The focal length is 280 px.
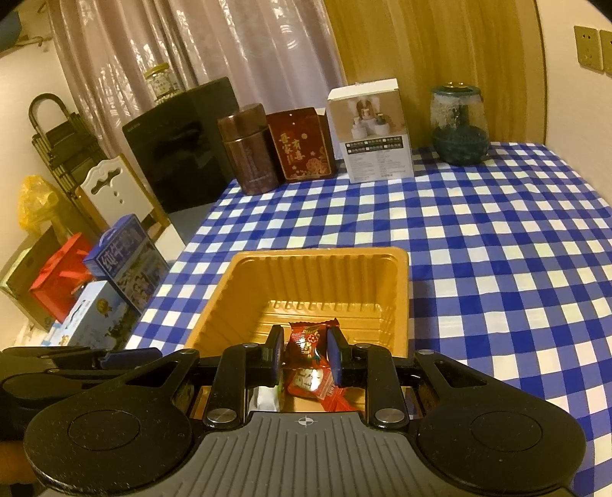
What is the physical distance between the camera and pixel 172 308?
42.0 cm

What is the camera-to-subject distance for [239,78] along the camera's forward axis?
4.175 feet

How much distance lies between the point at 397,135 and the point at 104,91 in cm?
197.5

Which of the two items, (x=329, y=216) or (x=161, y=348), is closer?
(x=161, y=348)

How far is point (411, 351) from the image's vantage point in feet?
0.89

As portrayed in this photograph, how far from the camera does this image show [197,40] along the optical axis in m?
1.11

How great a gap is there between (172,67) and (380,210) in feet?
4.98

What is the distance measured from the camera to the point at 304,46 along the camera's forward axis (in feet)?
3.60

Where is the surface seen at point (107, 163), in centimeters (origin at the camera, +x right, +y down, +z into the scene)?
(-100.6, -52.1, 113.8)

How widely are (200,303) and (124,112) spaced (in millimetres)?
1807

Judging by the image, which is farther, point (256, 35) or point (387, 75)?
point (256, 35)

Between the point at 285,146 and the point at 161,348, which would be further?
the point at 285,146

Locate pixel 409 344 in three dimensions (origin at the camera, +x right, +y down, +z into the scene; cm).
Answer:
(10.9, 8.3, 27.8)

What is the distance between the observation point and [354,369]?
0.296ft

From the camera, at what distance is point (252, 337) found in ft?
1.12

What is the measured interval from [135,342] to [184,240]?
29.03 inches

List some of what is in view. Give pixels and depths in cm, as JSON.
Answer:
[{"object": "red wrapped candy", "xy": [306, 340], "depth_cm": 13.4}]

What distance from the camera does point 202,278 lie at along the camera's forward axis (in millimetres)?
457
